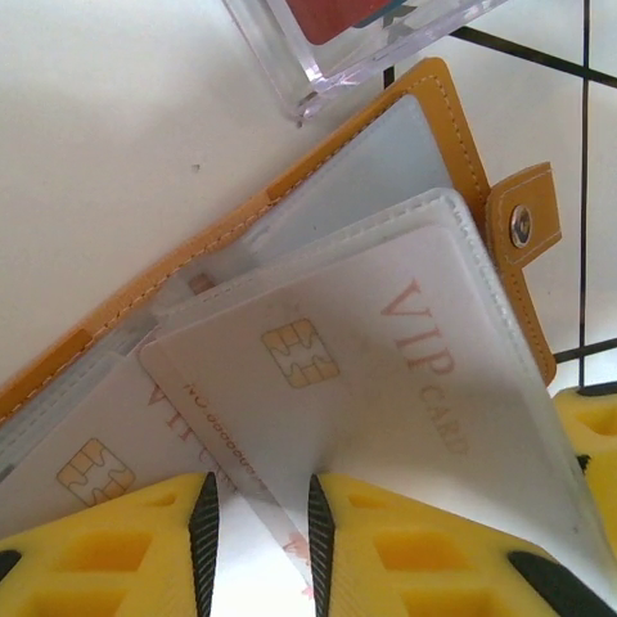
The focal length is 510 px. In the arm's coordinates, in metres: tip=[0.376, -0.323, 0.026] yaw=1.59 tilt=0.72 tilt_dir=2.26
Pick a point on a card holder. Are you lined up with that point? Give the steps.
Card holder: pixel (90, 350)
Where the gripper would land, going straight down: (262, 496)
Gap right in the picture ≈ -0.026 m
Gap up in the picture ≈ 0.028 m
Picture right, in the arm's axes = (cos(yaw), sin(yaw)) = (cos(1.59), sin(1.59)) = (-0.019, 1.000)
Picture up, in the arm's axes = (-sin(yaw), cos(yaw)) = (-1.000, -0.019)
Move = gap right × picture right + gap up × picture up = -0.026 × (-0.019, 1.000) + 0.028 × (-1.000, -0.019) = (-0.028, -0.027) m
Goal = tip + move = (0.376, -0.323) + (-0.028, -0.027) = (0.348, -0.350) m
Length of the move = √((-0.028)² + (-0.027)²) = 0.039 m
Lined up (within 0.02 m)? 0.039 ≥ 0.02, so no
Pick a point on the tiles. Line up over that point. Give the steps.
Tiles: pixel (77, 154)
Where the gripper would land, going straight down: (262, 496)
Gap right in the picture ≈ -0.029 m
Gap up in the picture ≈ 0.062 m
Picture right, in the arm's axes = (cos(yaw), sin(yaw)) = (cos(1.59), sin(1.59)) = (-0.019, 1.000)
Picture up, in the arm's axes = (-sin(yaw), cos(yaw)) = (-1.000, -0.019)
Move = gap right × picture right + gap up × picture up = -0.029 × (-0.019, 1.000) + 0.062 × (-1.000, -0.019) = (-0.061, -0.030) m
Goal = tip + move = (0.376, -0.323) + (-0.061, -0.030) = (0.315, -0.353) m
Length of the move = √((-0.061)² + (-0.030)²) = 0.068 m
Lined up before the move (within 0.02 m)? 0.068 ≥ 0.02, so no
